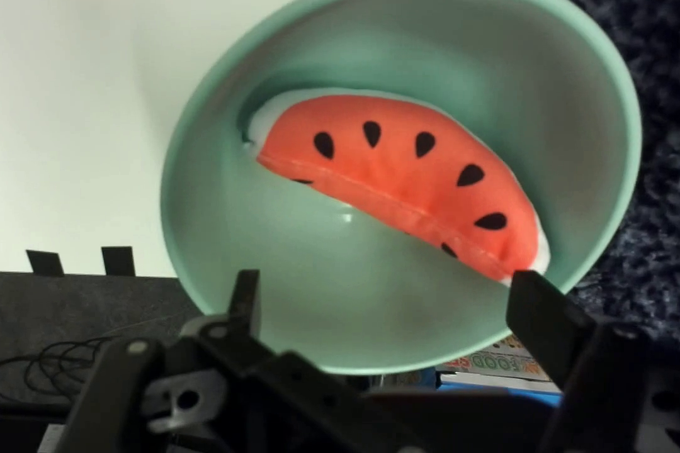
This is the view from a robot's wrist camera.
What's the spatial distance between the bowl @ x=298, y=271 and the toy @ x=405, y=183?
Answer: The distance of the bowl @ x=298, y=271 from the toy @ x=405, y=183 is about 69 millimetres.
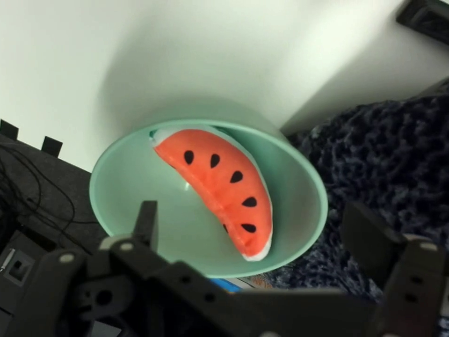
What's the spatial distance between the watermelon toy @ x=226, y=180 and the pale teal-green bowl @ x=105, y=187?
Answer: The distance of the watermelon toy @ x=226, y=180 from the pale teal-green bowl @ x=105, y=187 is about 91 millimetres.
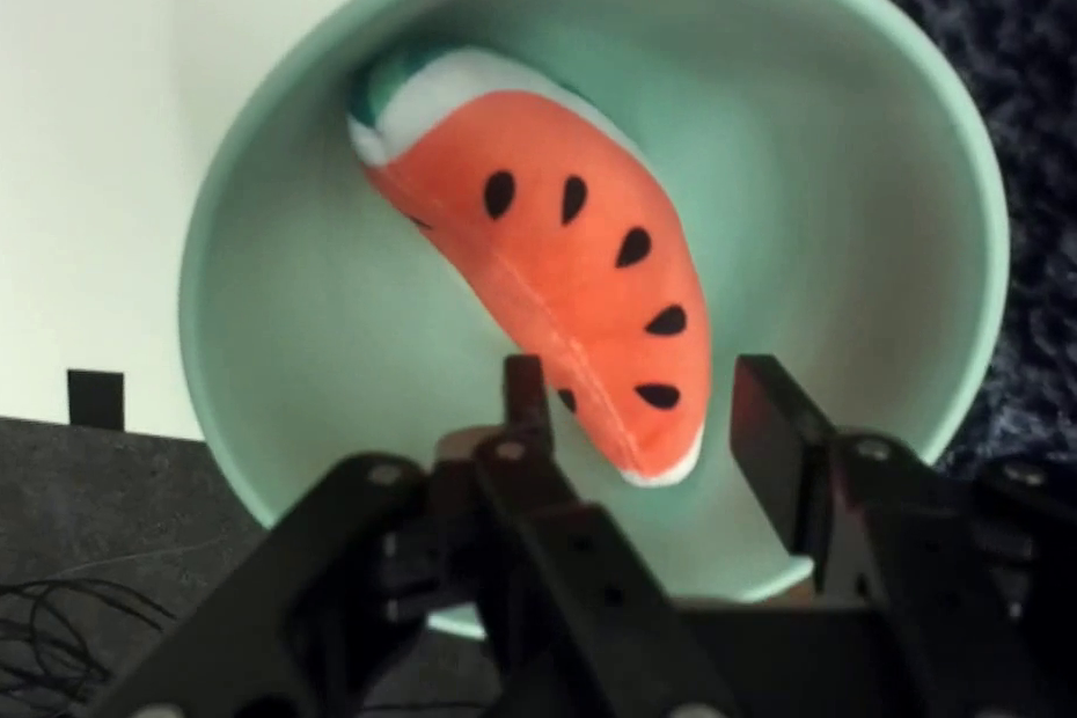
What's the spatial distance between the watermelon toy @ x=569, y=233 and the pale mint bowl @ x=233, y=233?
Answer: The distance of the watermelon toy @ x=569, y=233 from the pale mint bowl @ x=233, y=233 is about 74 millimetres.
